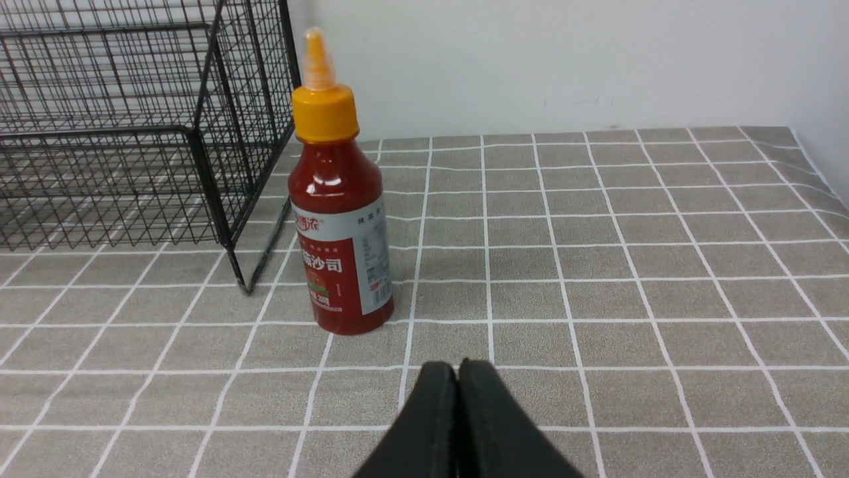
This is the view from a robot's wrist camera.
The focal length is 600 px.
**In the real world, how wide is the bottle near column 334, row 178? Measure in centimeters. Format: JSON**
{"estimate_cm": 4.9}

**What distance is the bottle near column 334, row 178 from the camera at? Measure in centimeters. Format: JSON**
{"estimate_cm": 31.2}

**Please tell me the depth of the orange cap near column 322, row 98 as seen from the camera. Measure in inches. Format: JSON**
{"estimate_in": 11.6}

